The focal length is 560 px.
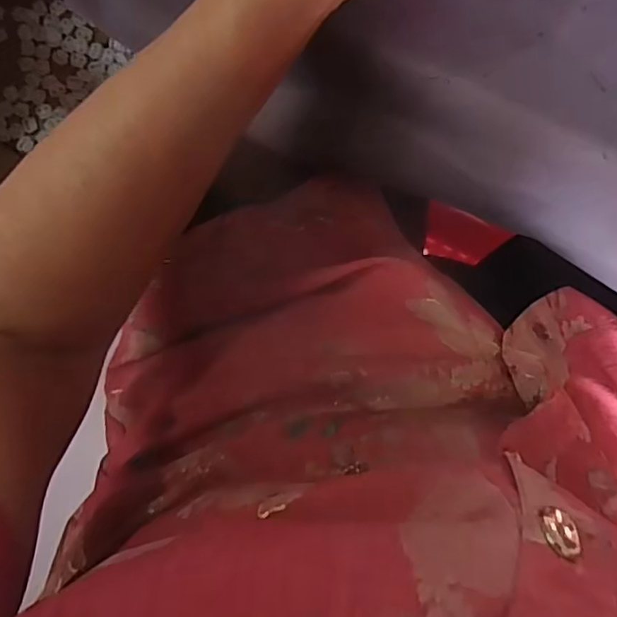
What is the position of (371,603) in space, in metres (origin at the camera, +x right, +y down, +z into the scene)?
(0.016, 0.070, 0.155)

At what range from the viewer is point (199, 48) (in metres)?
0.200

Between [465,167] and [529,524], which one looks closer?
[529,524]

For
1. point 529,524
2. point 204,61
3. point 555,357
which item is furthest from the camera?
point 555,357

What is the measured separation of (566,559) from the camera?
173 millimetres

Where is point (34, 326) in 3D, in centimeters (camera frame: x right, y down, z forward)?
(-10.9, 0.3, 23.8)

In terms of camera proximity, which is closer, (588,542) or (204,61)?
(588,542)

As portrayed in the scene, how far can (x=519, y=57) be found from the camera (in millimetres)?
245

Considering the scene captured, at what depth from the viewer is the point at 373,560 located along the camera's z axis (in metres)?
0.161

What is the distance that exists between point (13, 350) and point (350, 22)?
204mm

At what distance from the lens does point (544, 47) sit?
0.798 feet

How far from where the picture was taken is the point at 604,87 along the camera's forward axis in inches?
9.65

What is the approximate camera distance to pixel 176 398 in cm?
31.7

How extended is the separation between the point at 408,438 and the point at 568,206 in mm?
154

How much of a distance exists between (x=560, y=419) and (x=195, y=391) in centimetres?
18.0

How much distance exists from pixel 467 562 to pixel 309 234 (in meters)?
0.211

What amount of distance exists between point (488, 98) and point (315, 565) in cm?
20.8

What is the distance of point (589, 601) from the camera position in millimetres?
164

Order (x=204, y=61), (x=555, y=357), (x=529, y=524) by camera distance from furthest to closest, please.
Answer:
(x=555, y=357) → (x=204, y=61) → (x=529, y=524)

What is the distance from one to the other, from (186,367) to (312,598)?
0.199 meters

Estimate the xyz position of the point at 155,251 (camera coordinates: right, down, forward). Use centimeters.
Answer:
(-6.9, -3.0, 26.2)

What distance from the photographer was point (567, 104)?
0.247 meters
